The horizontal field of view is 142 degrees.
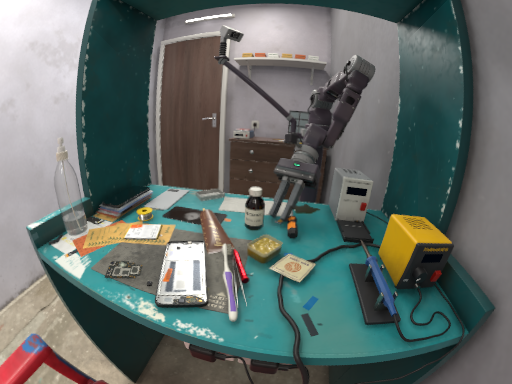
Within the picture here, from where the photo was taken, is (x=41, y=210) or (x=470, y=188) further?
(x=41, y=210)

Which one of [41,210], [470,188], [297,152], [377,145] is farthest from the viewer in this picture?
[41,210]

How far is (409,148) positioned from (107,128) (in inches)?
33.01

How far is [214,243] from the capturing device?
1.263 feet

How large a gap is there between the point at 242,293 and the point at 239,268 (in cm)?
4.9

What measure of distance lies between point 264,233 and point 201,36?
2356 millimetres

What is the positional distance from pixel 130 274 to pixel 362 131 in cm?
109.1

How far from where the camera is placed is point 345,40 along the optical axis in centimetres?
115.0

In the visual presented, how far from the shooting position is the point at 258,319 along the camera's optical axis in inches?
9.20

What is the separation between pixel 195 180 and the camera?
7.778 feet

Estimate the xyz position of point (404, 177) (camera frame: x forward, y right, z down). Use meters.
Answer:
(0.464, 0.408, -0.040)

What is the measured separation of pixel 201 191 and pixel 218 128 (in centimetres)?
164.7

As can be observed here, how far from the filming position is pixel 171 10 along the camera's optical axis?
460mm

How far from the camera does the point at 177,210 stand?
524 millimetres

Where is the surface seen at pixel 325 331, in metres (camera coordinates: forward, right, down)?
(0.212, 0.089, 0.179)

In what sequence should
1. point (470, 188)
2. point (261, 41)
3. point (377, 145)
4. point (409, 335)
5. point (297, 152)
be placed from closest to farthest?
point (409, 335) → point (470, 188) → point (297, 152) → point (377, 145) → point (261, 41)

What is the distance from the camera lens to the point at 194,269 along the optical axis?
1.024 ft

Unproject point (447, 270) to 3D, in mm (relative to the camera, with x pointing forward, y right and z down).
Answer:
(244, 355, 146)

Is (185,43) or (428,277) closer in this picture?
(428,277)

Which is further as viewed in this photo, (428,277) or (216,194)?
(216,194)

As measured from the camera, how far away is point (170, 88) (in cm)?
205.9

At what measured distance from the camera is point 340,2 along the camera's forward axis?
38.2 centimetres

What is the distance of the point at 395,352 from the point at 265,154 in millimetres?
1712
